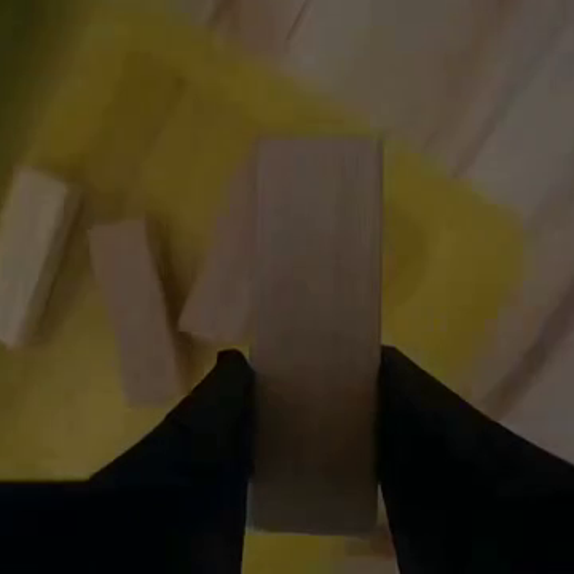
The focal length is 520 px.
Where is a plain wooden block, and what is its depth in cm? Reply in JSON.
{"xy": [35, 222], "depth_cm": 20.4}
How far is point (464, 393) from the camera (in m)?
0.210
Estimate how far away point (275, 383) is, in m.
0.094
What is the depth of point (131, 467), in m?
0.061
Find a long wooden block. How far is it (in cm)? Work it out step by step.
Location: (316, 349)
Endpoints: (311, 531), (319, 139)
Apparent size = sqrt((319 - 311)^2 + (531 - 139)^2) = 392 px
Physical size ≈ 7.3 cm
Distance from the camera = focal length * physical size / apparent size = 520 * 7.3 / 392 = 9.7 cm
